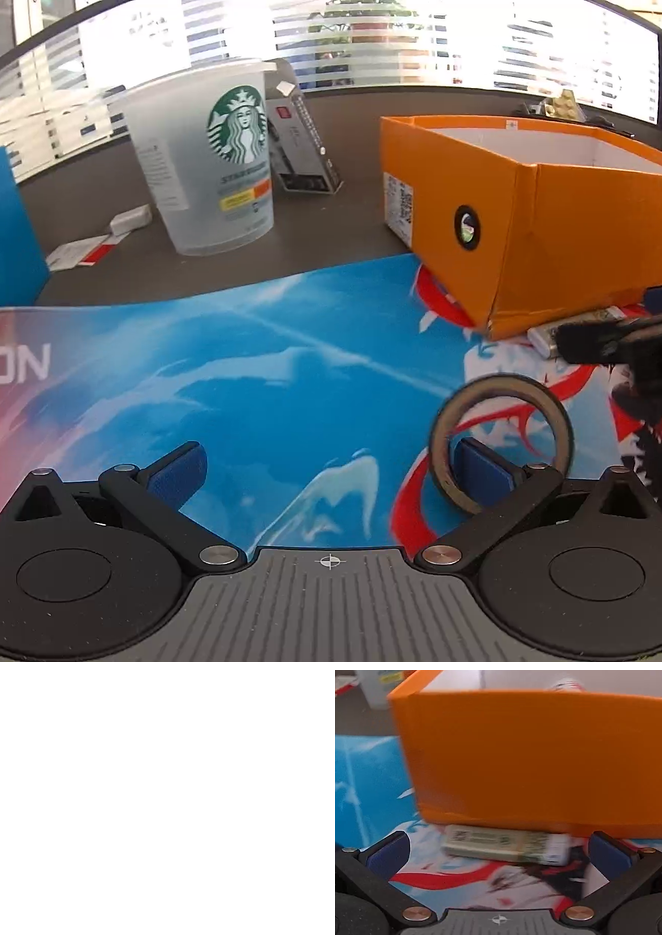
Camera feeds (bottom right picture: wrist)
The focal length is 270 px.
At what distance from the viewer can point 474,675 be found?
286 mm

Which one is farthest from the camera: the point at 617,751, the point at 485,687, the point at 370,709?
the point at 370,709

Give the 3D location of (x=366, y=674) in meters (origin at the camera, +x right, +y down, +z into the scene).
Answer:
(-0.192, -0.181, 0.336)

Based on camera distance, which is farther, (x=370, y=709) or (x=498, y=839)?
(x=370, y=709)

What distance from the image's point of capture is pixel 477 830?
0.619 ft

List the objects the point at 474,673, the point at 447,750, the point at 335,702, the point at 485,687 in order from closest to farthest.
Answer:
the point at 447,750
the point at 474,673
the point at 485,687
the point at 335,702

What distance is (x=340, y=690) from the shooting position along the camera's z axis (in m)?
0.483

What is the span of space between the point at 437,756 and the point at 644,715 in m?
0.114

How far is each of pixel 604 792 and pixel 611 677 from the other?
200 mm

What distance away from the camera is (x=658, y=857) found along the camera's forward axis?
0.083 meters

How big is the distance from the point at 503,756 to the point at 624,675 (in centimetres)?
22.6

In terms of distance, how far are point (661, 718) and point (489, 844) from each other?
0.417 feet

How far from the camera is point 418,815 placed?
21.5 cm

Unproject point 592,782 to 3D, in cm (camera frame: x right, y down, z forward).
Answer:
(5.2, -1.0, 14.7)

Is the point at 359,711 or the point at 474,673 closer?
the point at 474,673

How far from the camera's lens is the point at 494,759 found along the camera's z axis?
0.149 meters

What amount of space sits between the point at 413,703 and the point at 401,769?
0.448 feet

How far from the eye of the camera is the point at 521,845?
0.177m

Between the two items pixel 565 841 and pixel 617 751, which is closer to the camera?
pixel 617 751

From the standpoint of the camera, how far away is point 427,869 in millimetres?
179

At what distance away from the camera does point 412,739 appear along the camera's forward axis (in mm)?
152

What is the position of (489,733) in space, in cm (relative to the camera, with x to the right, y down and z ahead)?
(-0.5, -3.5, 13.8)

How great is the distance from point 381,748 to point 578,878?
9.78 inches
